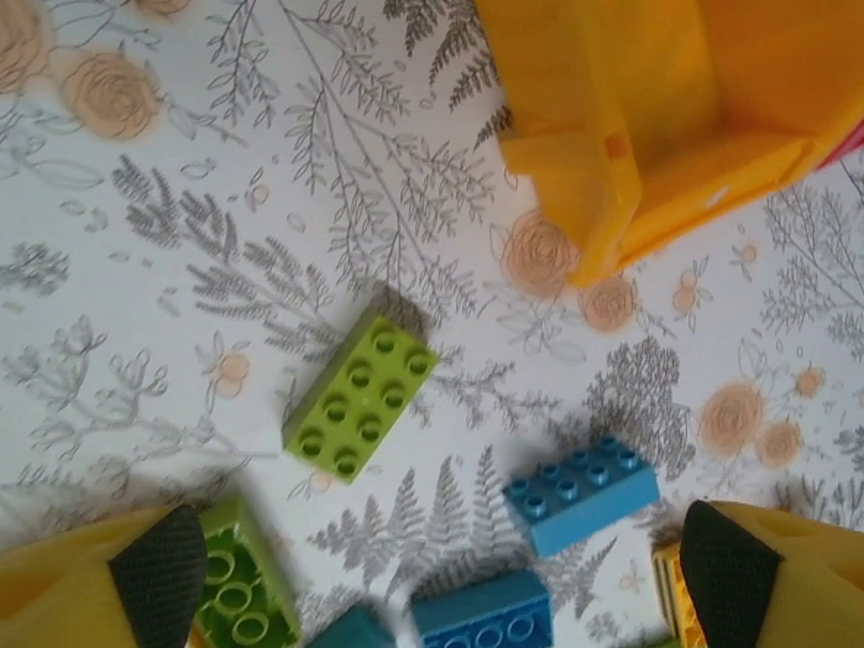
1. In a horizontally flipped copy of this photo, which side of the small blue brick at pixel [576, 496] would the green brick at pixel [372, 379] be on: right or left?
right
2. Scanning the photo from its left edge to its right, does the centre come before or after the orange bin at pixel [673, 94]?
before
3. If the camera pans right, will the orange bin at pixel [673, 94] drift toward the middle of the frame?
yes
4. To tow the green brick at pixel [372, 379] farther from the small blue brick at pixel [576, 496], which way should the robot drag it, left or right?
left
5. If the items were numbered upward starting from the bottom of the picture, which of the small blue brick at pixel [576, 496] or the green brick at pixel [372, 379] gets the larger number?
the green brick
